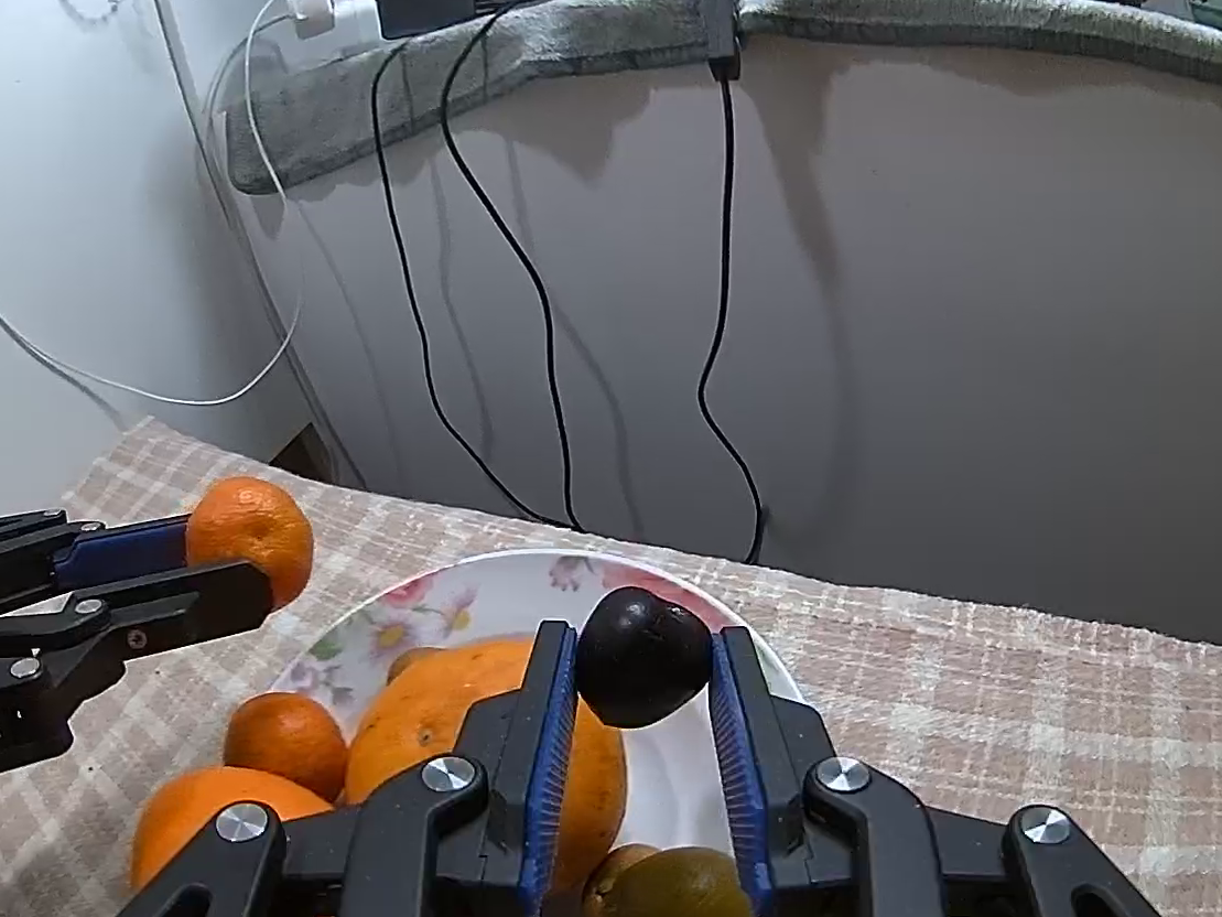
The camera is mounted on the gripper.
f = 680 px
If the image were rotated 180 degrees in its own plane, which side of the small dark fruit at x=645, y=650 would the big orange at x=253, y=520 be on, left or right?
Answer:
right
Asked which side of the big orange at x=253, y=520 the small dark fruit at x=645, y=650 is on, which answer would be a lie, right or left?
Answer:
left
